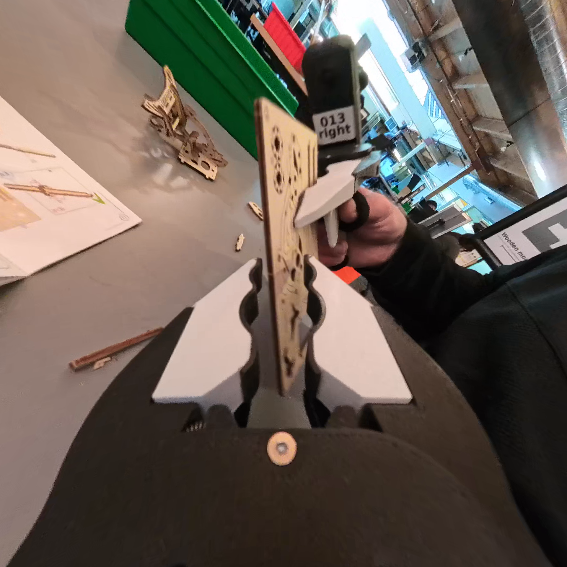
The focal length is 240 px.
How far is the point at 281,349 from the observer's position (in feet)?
0.435

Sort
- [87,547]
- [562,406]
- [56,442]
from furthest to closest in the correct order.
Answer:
[562,406] → [56,442] → [87,547]

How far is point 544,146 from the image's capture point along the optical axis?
3.357 metres

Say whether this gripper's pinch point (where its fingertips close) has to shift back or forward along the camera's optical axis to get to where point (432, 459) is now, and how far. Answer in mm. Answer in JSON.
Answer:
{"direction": "back", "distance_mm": 101}

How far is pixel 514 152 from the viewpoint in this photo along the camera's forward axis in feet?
15.759

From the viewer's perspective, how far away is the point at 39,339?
12.3 centimetres

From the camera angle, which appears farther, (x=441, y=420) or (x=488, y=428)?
(x=488, y=428)

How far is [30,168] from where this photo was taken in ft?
0.527

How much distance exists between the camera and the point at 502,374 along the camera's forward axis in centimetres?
19.4

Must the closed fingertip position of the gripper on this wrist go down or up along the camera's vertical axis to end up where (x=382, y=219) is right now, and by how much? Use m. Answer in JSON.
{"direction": "up", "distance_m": 0.051}

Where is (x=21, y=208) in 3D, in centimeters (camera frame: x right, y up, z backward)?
(-15.9, 4.5, -14.4)

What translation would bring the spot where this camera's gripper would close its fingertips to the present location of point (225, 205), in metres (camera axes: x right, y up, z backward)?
(-0.075, 0.086, -0.158)

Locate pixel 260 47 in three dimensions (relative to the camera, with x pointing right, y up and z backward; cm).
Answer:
(-14.5, 146.2, -147.1)

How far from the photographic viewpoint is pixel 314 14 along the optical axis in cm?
458.1

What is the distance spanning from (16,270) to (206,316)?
12.1 centimetres

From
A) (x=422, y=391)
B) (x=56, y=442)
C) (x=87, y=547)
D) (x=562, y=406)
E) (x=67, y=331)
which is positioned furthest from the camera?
(x=562, y=406)

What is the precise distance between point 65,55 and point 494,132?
264.24 inches

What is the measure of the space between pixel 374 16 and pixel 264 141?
276.36 inches

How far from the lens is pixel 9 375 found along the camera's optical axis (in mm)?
110

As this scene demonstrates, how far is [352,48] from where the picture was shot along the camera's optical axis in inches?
7.39

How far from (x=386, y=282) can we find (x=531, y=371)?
15.7 centimetres

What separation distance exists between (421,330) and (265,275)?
10.13 inches

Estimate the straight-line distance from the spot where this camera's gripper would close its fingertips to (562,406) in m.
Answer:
0.209

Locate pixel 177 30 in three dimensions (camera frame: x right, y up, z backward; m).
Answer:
(-0.154, 0.368, -0.347)

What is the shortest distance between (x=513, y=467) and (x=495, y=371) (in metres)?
0.071

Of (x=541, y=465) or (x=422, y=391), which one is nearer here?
(x=422, y=391)
